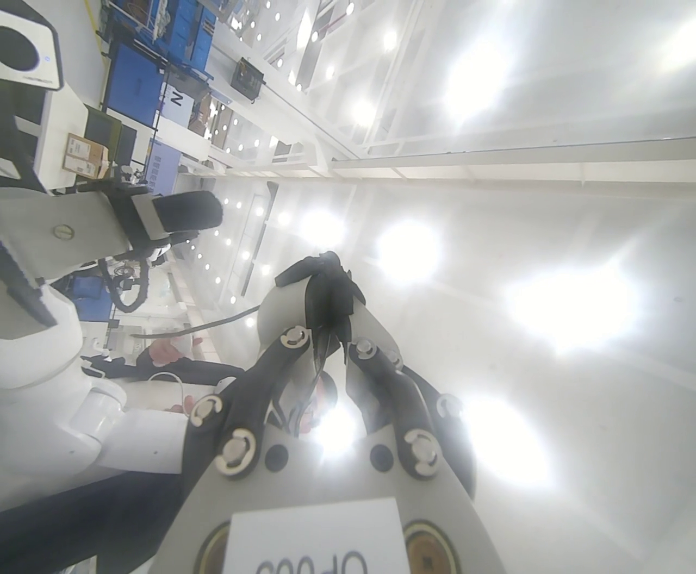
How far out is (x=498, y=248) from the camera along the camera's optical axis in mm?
4450

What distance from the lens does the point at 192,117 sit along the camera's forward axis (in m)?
5.22

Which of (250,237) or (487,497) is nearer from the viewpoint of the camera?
(487,497)

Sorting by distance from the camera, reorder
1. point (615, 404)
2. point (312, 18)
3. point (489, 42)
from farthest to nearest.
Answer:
point (312, 18) > point (489, 42) > point (615, 404)

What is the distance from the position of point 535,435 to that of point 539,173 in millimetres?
4451

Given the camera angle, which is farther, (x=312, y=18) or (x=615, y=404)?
(x=312, y=18)

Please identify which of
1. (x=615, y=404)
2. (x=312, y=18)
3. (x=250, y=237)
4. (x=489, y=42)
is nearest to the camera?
(x=615, y=404)

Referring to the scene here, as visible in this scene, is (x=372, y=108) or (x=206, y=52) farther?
(x=372, y=108)

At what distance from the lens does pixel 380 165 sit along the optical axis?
5.08 metres

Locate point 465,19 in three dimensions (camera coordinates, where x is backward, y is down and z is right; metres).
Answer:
(-4.359, -4.773, 2.346)

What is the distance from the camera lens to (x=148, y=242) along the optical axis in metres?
0.15

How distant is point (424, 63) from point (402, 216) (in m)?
2.90

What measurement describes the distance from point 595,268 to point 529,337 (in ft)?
4.75

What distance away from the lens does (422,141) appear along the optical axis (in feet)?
15.90

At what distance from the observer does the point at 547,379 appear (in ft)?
13.60

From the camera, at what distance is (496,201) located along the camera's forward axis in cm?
448.5

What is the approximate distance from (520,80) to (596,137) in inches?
59.18

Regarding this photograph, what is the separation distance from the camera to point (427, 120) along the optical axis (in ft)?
15.68

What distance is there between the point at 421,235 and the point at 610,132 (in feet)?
9.59

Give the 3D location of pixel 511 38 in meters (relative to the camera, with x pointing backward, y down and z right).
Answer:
(-4.046, -4.122, 2.949)

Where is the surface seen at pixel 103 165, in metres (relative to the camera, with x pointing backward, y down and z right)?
(-1.679, -0.829, -1.601)

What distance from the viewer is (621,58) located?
3397mm

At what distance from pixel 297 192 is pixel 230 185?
7.197 ft
